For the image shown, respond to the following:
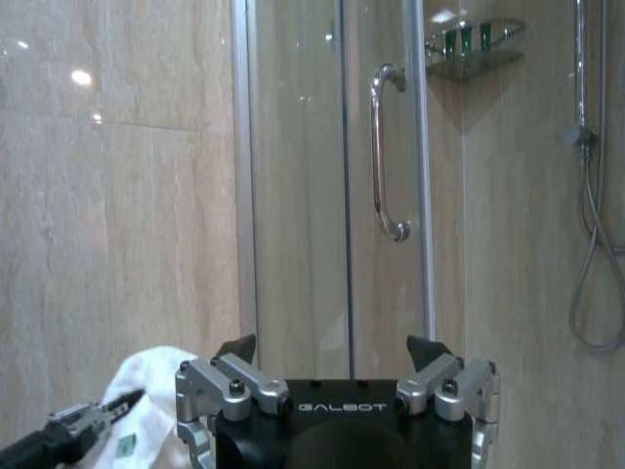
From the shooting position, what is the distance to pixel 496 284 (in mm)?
1117

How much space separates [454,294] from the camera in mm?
1194

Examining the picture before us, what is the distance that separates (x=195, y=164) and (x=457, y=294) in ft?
3.223

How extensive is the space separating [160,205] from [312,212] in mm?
361

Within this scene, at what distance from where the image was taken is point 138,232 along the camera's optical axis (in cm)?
64.6

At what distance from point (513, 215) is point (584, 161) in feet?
0.752

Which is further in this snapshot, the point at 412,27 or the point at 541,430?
the point at 541,430

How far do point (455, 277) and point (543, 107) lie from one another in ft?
1.623

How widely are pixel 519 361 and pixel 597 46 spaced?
719 mm

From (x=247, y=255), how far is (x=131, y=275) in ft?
0.783

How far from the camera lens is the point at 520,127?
1.026m

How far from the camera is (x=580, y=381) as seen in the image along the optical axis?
90.0 cm

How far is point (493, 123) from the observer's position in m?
1.100

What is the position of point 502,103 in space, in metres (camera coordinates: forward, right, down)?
(1.070, 0.625, -0.345)

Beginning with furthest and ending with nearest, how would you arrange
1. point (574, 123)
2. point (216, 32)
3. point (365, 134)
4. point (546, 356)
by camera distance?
point (546, 356), point (574, 123), point (216, 32), point (365, 134)

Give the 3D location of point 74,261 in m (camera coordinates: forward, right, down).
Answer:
(0.593, -0.456, 0.031)

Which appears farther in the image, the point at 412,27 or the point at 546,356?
the point at 546,356

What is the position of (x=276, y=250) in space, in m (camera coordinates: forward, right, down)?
(0.648, -0.081, 0.017)

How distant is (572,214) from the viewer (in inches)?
35.59

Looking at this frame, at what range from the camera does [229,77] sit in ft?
2.431

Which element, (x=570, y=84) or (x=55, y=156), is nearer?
(x=55, y=156)

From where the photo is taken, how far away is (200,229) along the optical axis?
2.325 ft

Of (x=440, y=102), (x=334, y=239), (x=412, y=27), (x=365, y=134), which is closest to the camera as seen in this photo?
(x=412, y=27)
